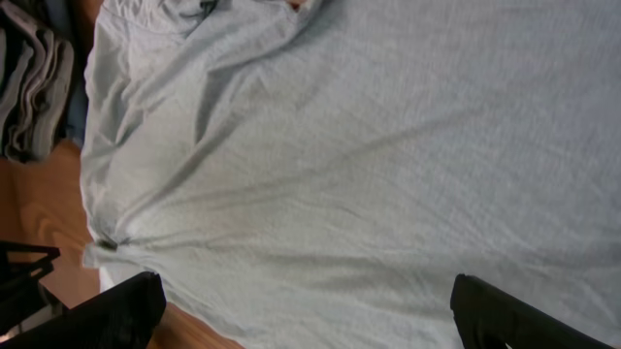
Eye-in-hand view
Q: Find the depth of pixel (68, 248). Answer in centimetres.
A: 64.7 centimetres
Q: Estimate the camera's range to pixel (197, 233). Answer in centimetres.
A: 39.0 centimetres
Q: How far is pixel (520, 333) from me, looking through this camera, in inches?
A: 2.6 inches
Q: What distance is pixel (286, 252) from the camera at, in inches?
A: 12.4 inches
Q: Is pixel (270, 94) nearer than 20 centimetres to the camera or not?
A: No
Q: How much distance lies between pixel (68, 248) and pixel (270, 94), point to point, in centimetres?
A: 62.6 centimetres
